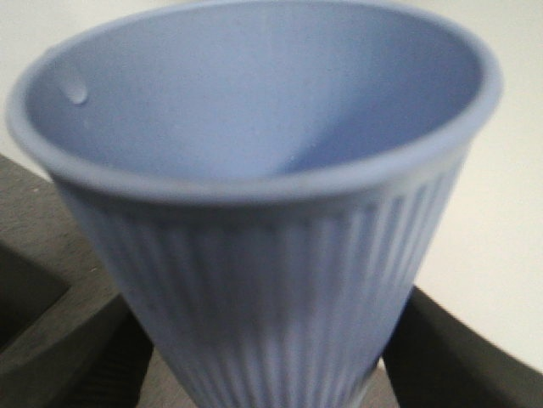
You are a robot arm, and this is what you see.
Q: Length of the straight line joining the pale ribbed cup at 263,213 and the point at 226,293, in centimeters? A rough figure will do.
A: Around 2 centimeters.
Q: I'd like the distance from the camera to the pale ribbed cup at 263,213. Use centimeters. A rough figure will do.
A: Around 5 centimeters.
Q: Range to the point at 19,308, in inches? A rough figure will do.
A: Around 13 inches.
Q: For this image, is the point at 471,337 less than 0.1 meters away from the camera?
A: Yes.
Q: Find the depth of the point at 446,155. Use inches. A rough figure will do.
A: Around 2 inches.
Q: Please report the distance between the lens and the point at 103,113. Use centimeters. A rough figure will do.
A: Around 9 centimeters.
